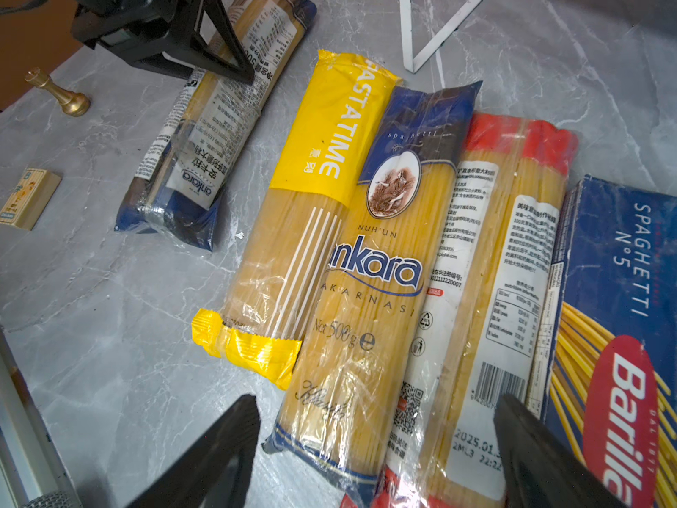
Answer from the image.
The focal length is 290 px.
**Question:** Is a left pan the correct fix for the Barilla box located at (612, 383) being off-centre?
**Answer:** No.

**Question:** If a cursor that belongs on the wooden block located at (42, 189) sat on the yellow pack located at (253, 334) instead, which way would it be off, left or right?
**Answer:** Right.

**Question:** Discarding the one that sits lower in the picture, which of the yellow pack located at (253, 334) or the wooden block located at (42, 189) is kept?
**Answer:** The wooden block.

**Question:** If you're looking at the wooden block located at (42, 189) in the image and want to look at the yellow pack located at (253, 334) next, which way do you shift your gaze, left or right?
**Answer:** Right.

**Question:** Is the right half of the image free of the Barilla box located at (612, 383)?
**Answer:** No.

